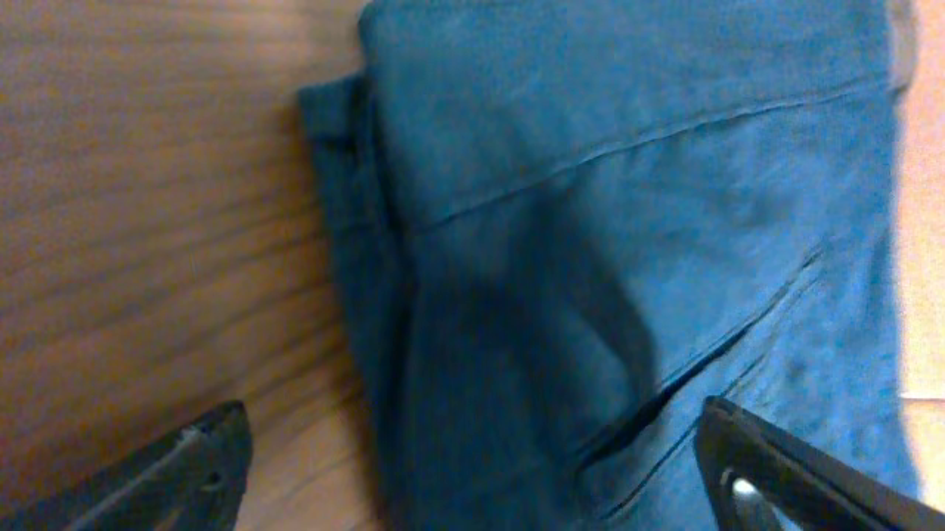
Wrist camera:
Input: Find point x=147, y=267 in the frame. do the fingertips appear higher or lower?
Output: lower
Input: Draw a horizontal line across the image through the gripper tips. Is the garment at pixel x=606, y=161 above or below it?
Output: above
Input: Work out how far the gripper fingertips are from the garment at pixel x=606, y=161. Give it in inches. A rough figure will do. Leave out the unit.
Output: 5
